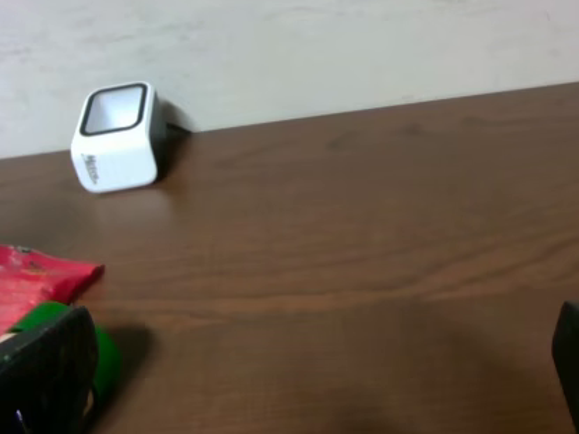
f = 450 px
> Before grasping the package at (9,278), does the gripper need to go left? Answer yes or no.
yes
> Does the TCP fall short of the package at (9,278) after 480 millimeters along its heading? Answer yes or no.
no
